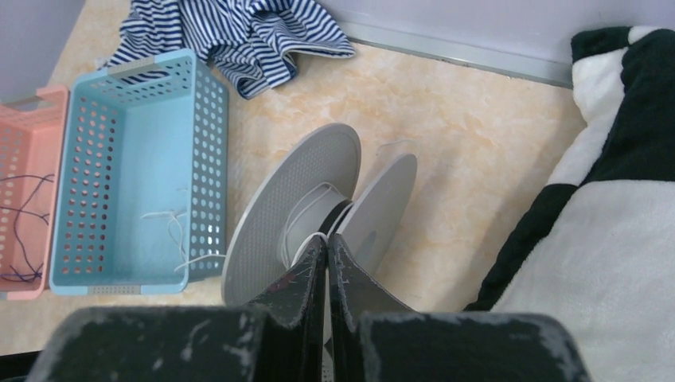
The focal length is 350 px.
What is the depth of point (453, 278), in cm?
37.1
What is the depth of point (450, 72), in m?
0.41
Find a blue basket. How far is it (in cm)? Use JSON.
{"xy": [144, 166], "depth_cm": 52.1}
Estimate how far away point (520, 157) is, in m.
0.37
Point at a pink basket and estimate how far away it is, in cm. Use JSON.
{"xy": [33, 113], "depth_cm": 54.9}
